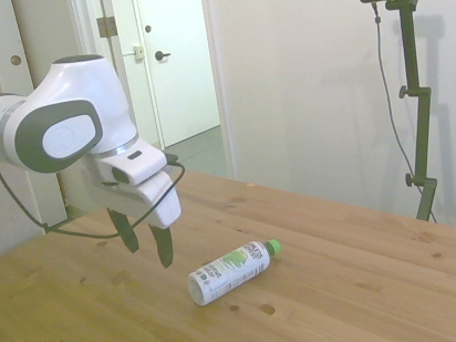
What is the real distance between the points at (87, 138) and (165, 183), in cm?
12.5
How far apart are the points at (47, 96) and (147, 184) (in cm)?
17.4
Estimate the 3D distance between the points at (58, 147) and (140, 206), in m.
0.162
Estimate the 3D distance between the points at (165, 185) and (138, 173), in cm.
4.5
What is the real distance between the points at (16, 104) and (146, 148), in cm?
17.9
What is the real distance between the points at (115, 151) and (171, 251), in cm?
19.6
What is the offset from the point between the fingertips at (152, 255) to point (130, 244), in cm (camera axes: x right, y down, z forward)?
-4.1, -1.5, 1.2
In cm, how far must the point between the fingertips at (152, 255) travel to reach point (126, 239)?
5.2
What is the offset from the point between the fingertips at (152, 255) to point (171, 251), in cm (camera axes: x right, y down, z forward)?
3.8, -1.6, -3.6
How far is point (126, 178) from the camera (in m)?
0.602
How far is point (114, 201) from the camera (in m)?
0.693
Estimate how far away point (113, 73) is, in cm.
60.9
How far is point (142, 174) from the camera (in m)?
0.597
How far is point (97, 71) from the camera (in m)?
0.586
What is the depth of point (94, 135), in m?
0.571
